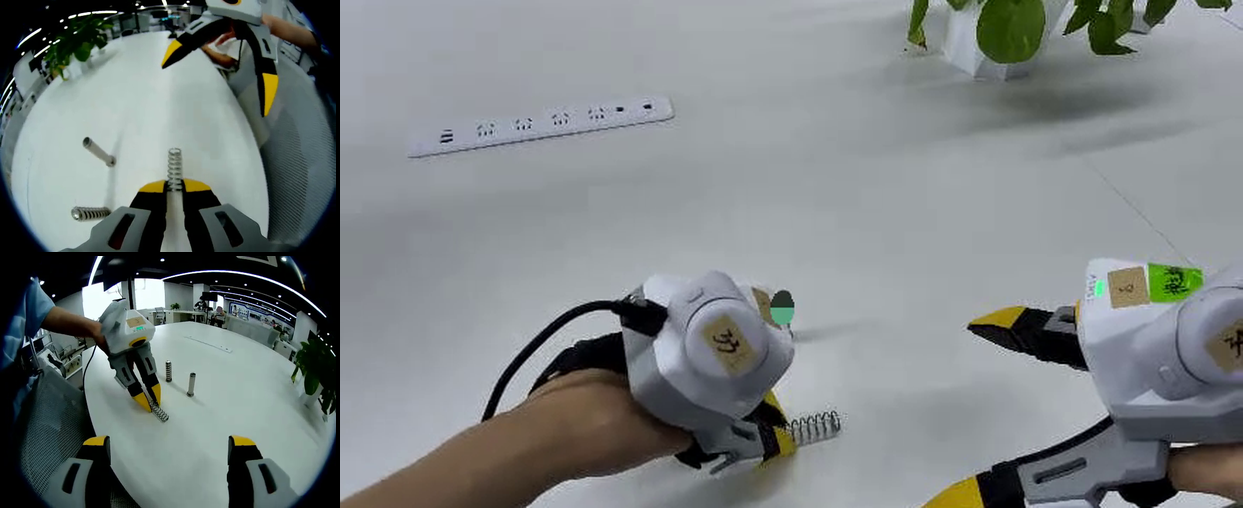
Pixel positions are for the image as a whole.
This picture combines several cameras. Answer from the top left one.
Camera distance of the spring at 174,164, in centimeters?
12.4 cm
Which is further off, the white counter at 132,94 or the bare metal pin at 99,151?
The white counter
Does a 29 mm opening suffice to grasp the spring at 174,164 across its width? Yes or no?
Yes
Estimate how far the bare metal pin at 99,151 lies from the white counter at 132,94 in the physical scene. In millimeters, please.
147 mm
